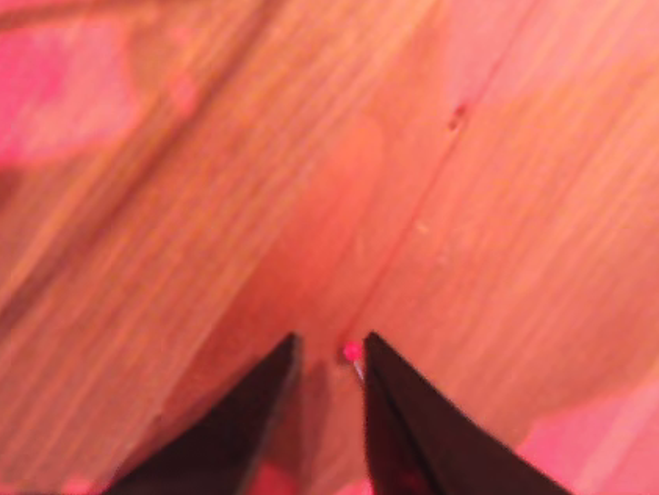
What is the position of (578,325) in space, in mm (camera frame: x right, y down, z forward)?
(53, 17, 154)

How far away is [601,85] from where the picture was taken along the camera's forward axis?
0.14 m

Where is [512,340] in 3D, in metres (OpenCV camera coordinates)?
(0.039, 0.020, 0.152)

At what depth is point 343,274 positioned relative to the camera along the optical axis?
0.14 m

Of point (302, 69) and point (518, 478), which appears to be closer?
point (518, 478)

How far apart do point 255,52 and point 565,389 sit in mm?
97

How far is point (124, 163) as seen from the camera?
0.13 meters

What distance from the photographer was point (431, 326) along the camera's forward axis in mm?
149

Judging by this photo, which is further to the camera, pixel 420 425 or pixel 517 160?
pixel 517 160

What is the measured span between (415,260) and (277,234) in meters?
0.03

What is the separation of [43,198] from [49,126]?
13 mm

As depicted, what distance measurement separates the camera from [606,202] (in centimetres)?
15.0

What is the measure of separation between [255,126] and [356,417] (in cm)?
6.4

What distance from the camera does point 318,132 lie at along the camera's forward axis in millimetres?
137

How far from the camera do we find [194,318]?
0.460ft

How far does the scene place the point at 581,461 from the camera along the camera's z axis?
6.32 inches

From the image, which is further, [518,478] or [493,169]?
[493,169]
